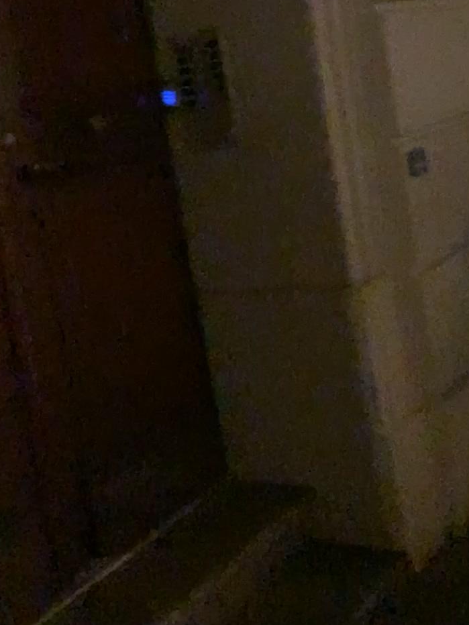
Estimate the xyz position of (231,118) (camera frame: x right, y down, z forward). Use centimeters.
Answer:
(-1, -54, 294)

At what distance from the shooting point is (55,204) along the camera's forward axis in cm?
263

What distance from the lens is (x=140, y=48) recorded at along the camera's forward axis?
2934 millimetres

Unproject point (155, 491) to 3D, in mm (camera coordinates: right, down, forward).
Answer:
(-210, 471, 2924)

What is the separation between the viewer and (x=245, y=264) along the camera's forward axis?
303 centimetres

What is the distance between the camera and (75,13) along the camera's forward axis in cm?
270

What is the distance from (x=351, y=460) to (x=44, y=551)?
34.7 inches

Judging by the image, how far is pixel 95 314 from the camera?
2.74m

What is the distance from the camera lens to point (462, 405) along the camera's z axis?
3.20 meters

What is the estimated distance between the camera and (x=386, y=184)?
292 centimetres

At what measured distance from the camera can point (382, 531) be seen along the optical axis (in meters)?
2.99

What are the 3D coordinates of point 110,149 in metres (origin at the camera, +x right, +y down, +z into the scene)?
(-0.33, -0.43, 2.81)

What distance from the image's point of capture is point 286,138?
9.37ft
